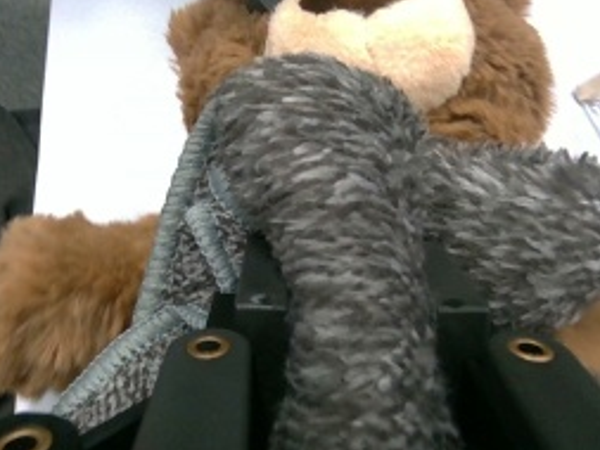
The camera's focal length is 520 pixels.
12 cm — is pixel (513,76) closer than that to the camera?
no
Please compute the straight-line distance between the grey knitted garment at (354,254) and pixel (79,197).
17.5 cm
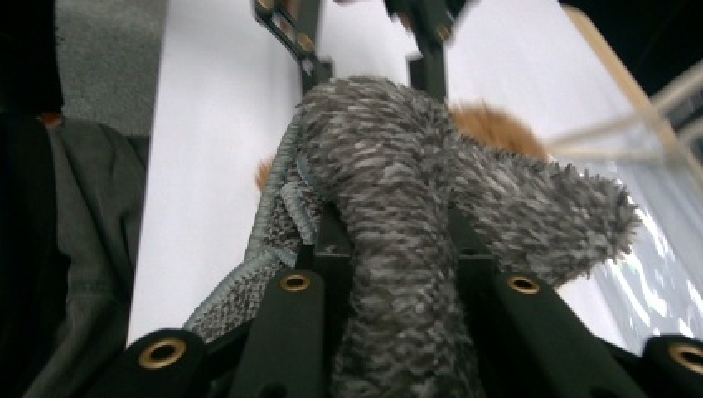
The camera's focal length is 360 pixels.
20 cm — is the grey cloth at (390,191) closer than that to the camera?
yes
Please compute the straight-line distance between the grey cloth at (390,191) and pixel (610,279).
28.3 cm
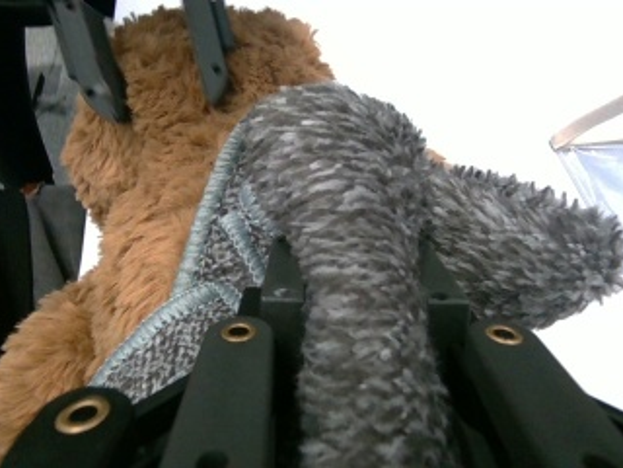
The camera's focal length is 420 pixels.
3 cm — is the grey garment at (359,242) closer than that to the camera?
no
Please compute the straight-line distance between pixel (355,127) and the bear at (154,147).
10.1 cm
